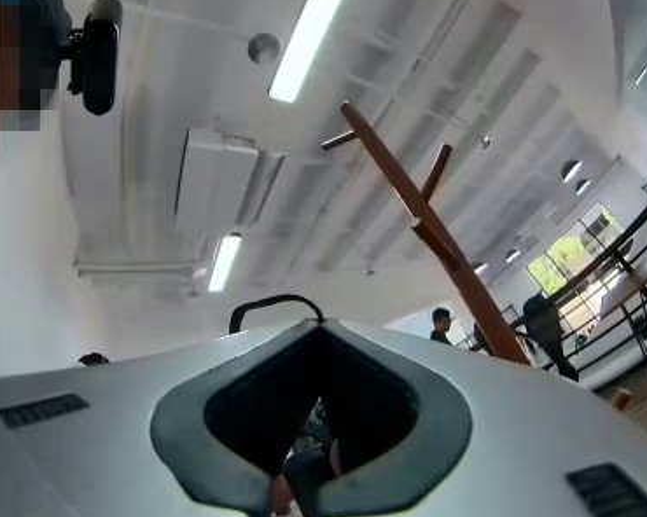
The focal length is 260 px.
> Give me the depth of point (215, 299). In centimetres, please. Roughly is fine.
Depth: 425 centimetres.
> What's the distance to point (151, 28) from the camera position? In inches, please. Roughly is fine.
Maybe 44 inches.
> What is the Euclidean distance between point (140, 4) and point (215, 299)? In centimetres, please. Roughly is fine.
Best guess: 401 centimetres.
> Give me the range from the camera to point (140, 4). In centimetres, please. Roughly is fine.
Somewhere near 87 centimetres.
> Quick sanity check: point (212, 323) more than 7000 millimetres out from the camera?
no
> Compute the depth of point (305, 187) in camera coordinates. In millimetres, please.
Close to 3158 millimetres.
